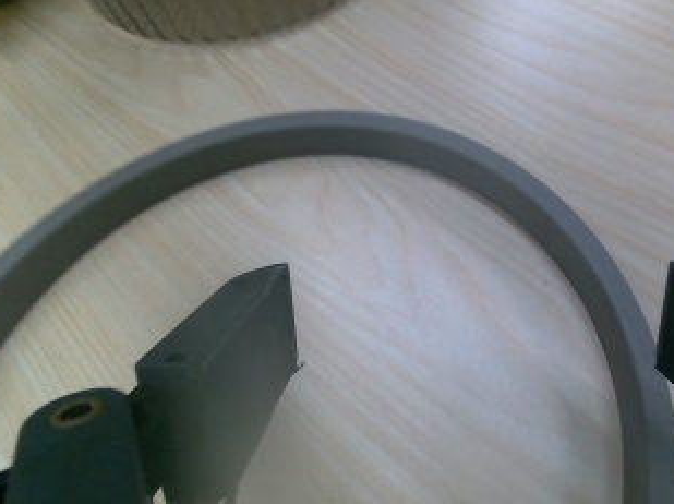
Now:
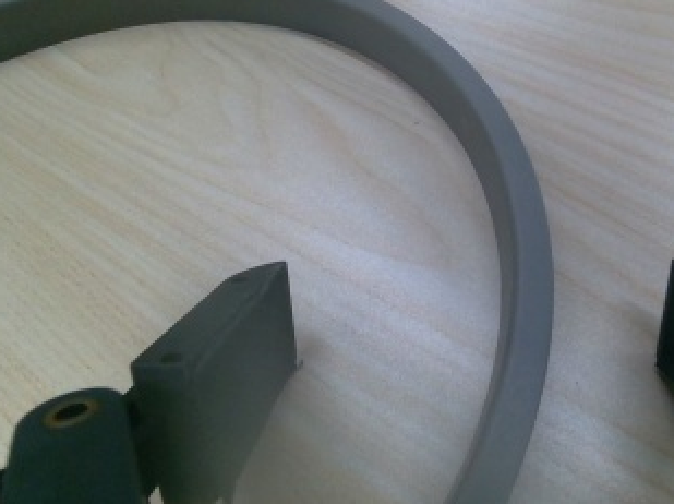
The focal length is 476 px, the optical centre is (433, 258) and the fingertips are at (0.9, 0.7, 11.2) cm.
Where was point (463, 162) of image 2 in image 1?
[587, 328]
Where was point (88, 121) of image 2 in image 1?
[260, 253]
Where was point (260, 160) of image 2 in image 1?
[408, 309]
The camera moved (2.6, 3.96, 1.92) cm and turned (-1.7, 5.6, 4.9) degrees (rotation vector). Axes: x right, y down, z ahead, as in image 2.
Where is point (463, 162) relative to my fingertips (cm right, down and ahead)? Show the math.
In image 1: (587, 328)
Lens distortion: small
With the camera's turn undone = (587, 328) rotated by (1.7, -5.6, -4.9) degrees = (541, 301)
Disparity in y = 301 - 162 = 139 px
Pixels from centre = 301 - 258 = 43 px
Depth = (focal length * move down - pixels from centre * move ahead) / disparity = (476 * 3.96 - 43 * 1.92) / 139 = (1884.96 - 82.56) / 139 = 1802.4 / 139 = 13.0 cm
Right of the camera = (x - centre x) * depth / focal length = (463 - 433) * 13.0 / 476 = 0.8 cm
Down from the camera = (y - centre y) * depth / focal length = (162 - 258) * 13.0 / 476 = -2.6 cm
From the fingertips = (right, down, depth) - fingertips = (0.8, -2.6, 13.0) - (0.9, 0.7, 11.2) = (-0.1, -3.3, 1.8) cm
If I closed now, would that point be between the fingertips? no
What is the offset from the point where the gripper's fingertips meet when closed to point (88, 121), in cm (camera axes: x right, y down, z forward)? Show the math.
In image 1: (260, 253)
Lens distortion: small
With the camera's turn undone = (260, 253) rotated by (1.7, -5.6, -4.9) degrees = (205, 256)
Disparity in y = 256 - 121 = 135 px
Pixels from centre = 256 - 258 = -2 px
Depth = (focal length * move down - pixels from centre * move ahead) / disparity = (476 * 3.96 - (-2) * 1.92) / 135 = (1884.96 - (-3.84)) / 135 = 1888.8 / 135 = 14.0 cm
Right of the camera ~ -10.3 cm
Down from the camera ~ -4.1 cm
From the fingertips = (right, down, depth) - fingertips = (-10.3, -4.1, 14.0) - (0.9, 0.7, 11.2) = (-11.2, -4.8, 2.8) cm
If I closed now, would that point be between the fingertips? no
